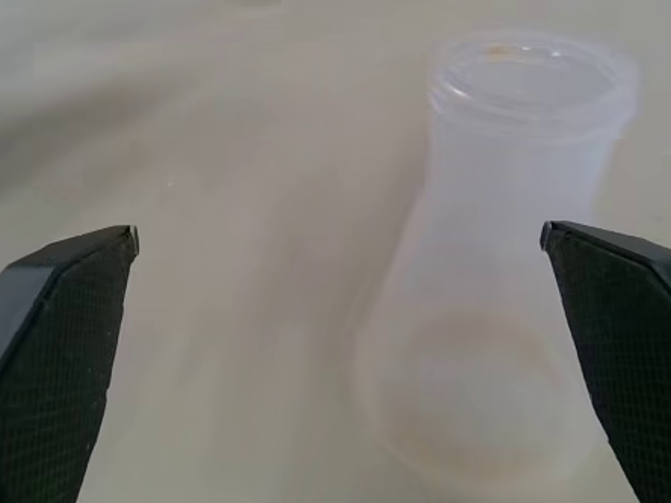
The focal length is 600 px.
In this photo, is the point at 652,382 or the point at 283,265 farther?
the point at 283,265

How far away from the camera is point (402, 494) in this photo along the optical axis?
0.572 ft

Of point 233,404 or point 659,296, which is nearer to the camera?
point 659,296

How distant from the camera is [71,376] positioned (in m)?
0.073

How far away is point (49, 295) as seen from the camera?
68 millimetres

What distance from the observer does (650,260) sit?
0.249 feet

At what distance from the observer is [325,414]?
19.8 centimetres

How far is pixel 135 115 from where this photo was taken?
0.352 m

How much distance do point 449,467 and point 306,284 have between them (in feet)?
0.296

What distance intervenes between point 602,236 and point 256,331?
154 millimetres

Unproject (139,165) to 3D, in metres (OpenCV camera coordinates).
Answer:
(-0.105, -0.046, 0.313)

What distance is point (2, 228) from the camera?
0.281 metres

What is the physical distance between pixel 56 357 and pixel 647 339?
7.1cm

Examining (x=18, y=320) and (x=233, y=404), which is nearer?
(x=18, y=320)

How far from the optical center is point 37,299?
66 millimetres

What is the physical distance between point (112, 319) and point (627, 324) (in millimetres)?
72

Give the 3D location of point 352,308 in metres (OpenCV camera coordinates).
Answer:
(0.006, 0.021, 0.227)

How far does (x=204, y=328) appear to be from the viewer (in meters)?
0.224

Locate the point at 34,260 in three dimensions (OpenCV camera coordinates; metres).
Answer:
(-0.040, 0.001, 0.077)

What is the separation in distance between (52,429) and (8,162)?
12.03 inches

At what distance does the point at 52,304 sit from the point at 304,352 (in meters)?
0.153
